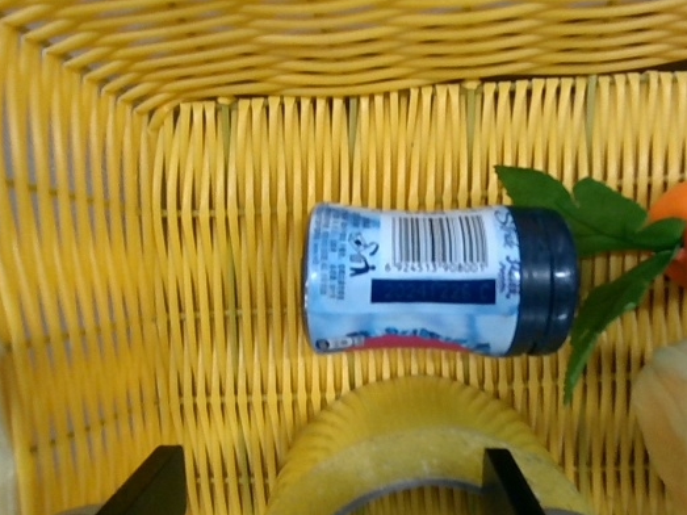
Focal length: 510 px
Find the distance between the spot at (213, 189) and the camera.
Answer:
about 0.188 m
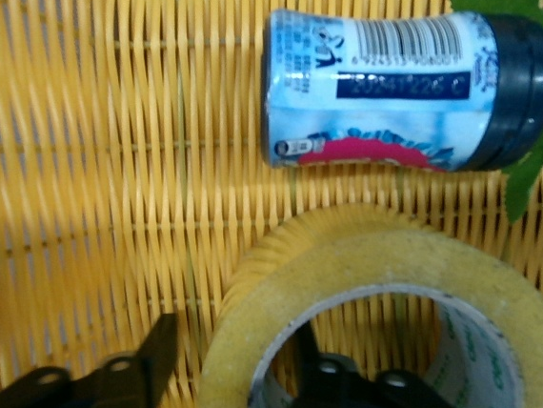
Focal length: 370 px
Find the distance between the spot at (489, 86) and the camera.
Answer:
about 0.097 m
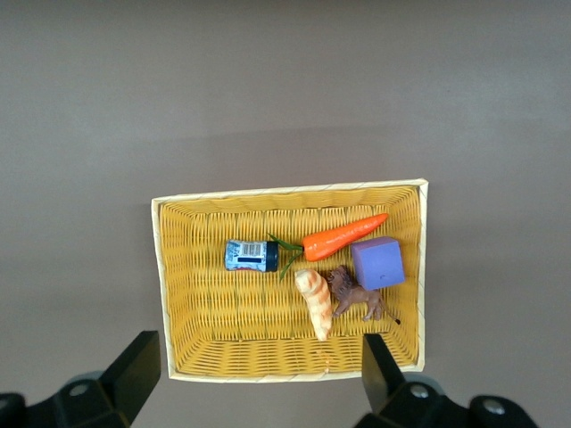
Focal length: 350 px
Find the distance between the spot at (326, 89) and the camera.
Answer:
about 0.519 m
